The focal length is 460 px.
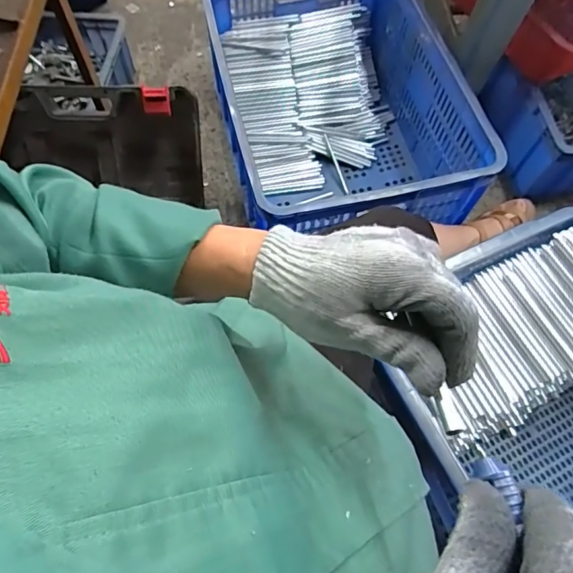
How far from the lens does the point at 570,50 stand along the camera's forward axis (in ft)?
2.896

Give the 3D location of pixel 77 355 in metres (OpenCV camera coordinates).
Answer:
(-0.088, 0.029, 0.187)

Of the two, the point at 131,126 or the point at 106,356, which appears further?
the point at 131,126

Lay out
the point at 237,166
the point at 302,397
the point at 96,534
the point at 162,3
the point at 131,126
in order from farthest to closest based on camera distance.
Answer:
the point at 162,3
the point at 237,166
the point at 131,126
the point at 302,397
the point at 96,534

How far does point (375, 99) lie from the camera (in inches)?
45.61

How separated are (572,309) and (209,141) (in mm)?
865

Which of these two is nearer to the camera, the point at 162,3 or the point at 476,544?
the point at 476,544

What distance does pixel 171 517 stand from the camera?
17.6cm

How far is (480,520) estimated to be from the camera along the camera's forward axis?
191 millimetres

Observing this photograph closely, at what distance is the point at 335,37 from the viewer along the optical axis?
109.9cm

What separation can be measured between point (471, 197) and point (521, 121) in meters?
0.323

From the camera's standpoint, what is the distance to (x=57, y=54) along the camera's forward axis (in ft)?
3.598

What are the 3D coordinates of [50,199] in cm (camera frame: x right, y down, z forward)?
(-15.5, -5.7, 29.4)

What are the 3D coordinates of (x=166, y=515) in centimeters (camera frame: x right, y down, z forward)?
(-4.7, 9.0, 17.5)

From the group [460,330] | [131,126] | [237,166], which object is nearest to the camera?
[460,330]

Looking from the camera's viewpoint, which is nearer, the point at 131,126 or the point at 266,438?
the point at 266,438

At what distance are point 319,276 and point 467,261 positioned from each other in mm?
369

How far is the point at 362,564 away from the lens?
0.253 meters

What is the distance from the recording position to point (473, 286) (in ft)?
1.912

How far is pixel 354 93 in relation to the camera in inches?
43.58

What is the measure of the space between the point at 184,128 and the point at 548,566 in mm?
831

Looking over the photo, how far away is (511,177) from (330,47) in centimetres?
51.3

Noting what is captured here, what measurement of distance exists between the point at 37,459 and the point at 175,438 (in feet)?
0.192
